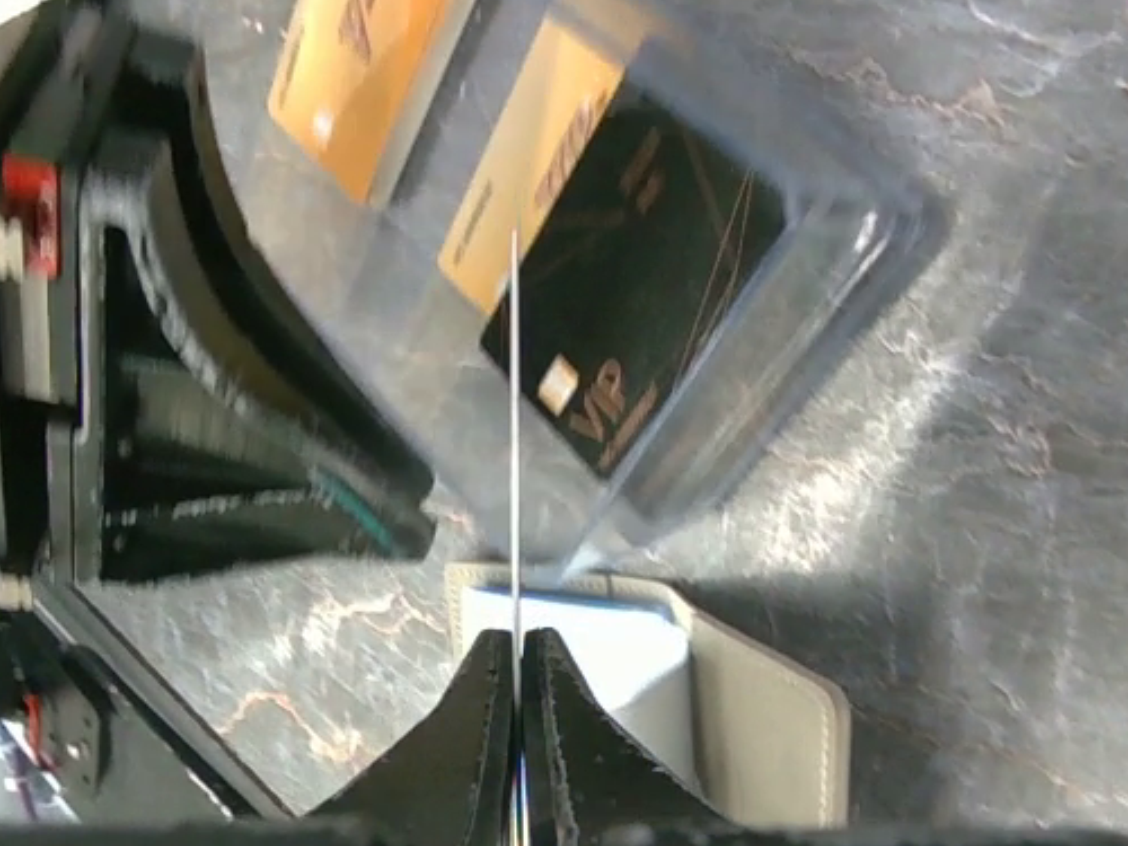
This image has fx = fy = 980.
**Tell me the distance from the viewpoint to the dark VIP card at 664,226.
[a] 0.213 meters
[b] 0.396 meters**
[a]

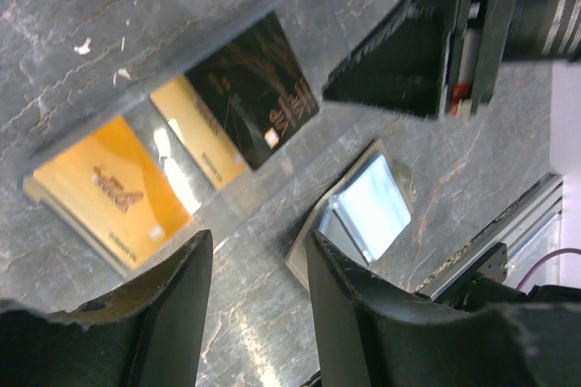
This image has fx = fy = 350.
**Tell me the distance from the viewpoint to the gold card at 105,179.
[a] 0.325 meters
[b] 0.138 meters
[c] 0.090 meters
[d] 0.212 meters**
[d]

